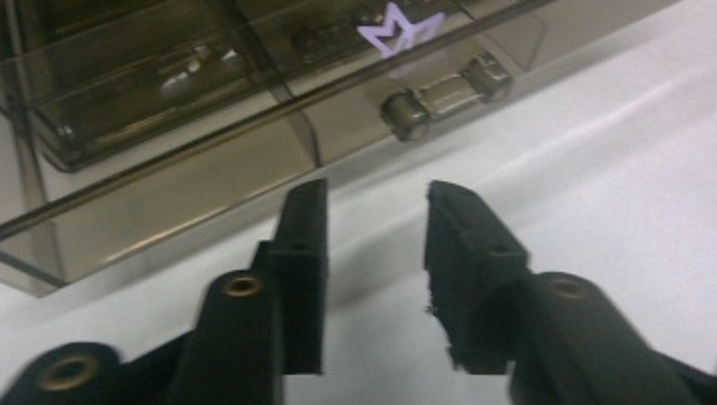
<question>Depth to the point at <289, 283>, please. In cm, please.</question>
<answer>The range from the camera to the point at <289, 283> is 7.9 centimetres.</answer>
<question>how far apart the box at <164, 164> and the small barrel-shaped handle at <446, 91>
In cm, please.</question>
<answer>A string stretched from the box at <164, 164> to the small barrel-shaped handle at <446, 91> would measure 7.2 centimetres.</answer>
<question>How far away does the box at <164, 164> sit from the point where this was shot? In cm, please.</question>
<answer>The camera's distance to the box at <164, 164> comes out to 10.0 centimetres.</answer>
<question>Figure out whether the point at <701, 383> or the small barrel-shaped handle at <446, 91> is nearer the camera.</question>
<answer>The nearer to the camera, of the small barrel-shaped handle at <446, 91> and the point at <701, 383>, is the point at <701, 383>.</answer>
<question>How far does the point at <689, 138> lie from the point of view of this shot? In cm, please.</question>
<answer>The image puts the point at <689, 138> at a depth of 16.2 centimetres.</answer>
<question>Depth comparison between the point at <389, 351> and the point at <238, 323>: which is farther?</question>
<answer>As for the point at <389, 351> and the point at <238, 323>, the farther away is the point at <389, 351>.</answer>
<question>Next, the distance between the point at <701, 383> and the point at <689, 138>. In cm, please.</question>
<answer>The distance separating the point at <701, 383> and the point at <689, 138> is roughly 13.1 centimetres.</answer>
